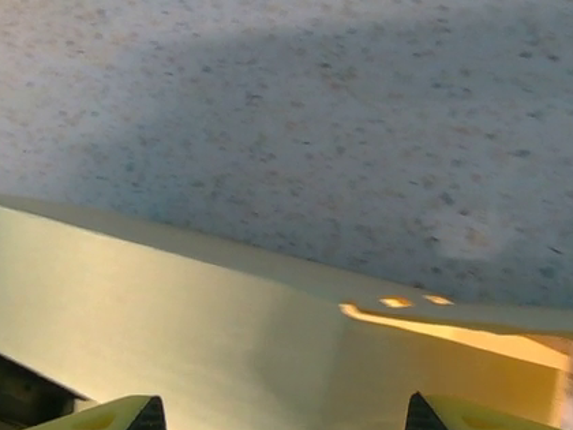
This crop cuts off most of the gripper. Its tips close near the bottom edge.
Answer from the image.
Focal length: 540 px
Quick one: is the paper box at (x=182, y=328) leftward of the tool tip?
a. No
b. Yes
b
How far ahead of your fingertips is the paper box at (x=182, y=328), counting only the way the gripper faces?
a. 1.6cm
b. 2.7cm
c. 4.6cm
b
